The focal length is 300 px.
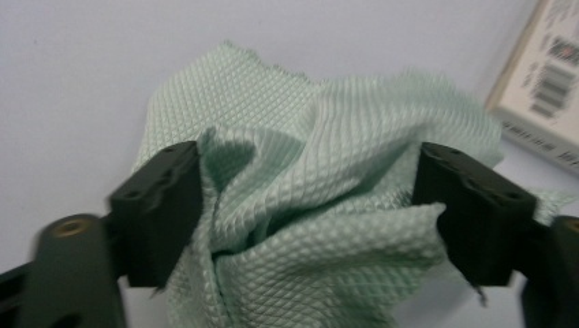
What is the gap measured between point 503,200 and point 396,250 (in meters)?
0.031

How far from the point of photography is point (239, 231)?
98 millimetres

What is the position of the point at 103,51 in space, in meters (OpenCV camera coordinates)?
(-0.104, -0.063, 0.164)

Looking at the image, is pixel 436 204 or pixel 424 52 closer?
pixel 436 204

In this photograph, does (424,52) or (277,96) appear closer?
(277,96)

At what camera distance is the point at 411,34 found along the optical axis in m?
0.166

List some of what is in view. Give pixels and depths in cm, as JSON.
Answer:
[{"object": "cloth", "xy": [321, 205], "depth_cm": 10.2}]

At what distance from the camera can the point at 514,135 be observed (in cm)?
14.2

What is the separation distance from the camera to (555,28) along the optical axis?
150 mm

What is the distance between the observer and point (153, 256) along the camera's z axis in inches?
2.71

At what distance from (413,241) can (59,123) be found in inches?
6.67

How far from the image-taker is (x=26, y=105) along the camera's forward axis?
152 mm

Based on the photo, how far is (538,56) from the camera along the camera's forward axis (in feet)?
0.469

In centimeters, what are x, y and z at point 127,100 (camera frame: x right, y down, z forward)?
(-8.4, -3.3, 15.2)

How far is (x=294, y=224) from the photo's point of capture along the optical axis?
93 millimetres

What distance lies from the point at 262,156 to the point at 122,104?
0.094 m

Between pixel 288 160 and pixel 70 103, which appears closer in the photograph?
pixel 288 160

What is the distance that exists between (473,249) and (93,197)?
0.148 m
